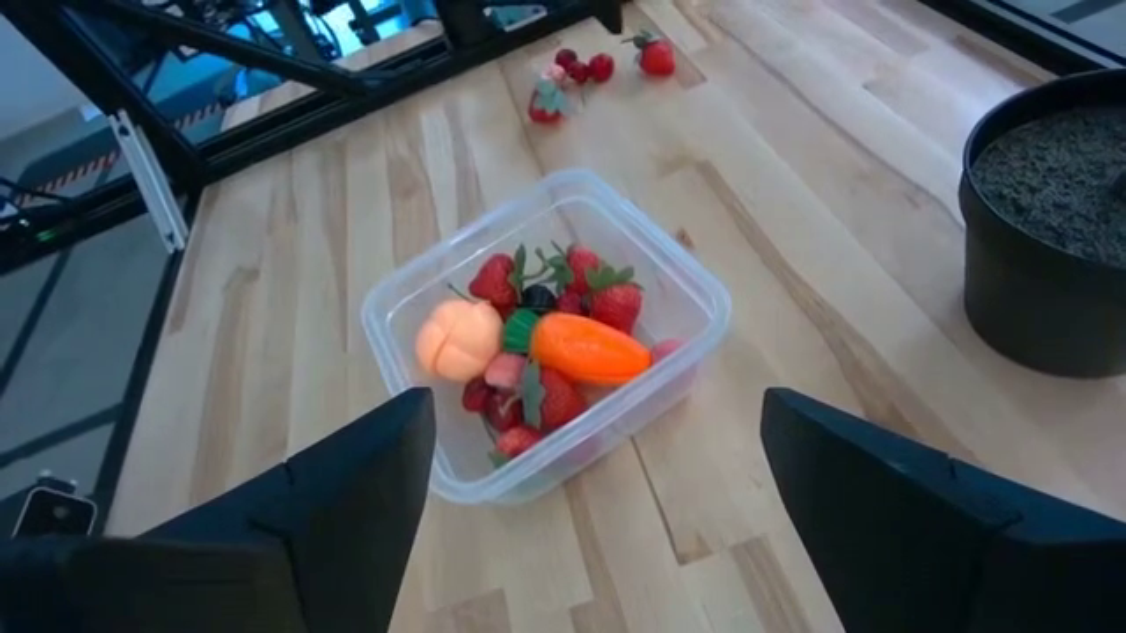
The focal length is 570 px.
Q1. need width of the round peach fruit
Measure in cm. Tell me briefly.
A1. It's about 5.1 cm across.

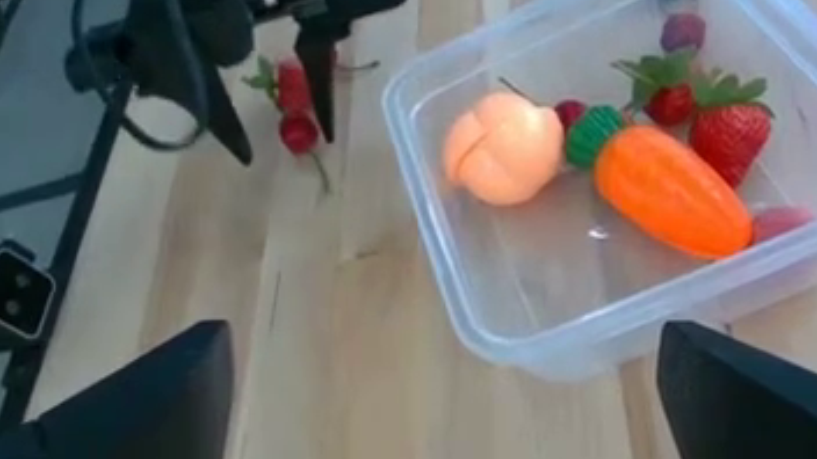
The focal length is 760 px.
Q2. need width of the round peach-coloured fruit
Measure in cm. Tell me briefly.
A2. It's about 5.3 cm across.

